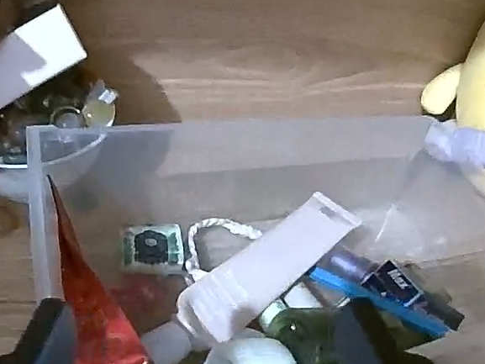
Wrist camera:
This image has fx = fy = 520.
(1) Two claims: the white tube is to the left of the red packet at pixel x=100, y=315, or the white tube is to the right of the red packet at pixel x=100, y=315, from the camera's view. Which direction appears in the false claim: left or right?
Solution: Left.
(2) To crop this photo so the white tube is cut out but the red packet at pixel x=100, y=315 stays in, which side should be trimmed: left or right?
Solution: Right.
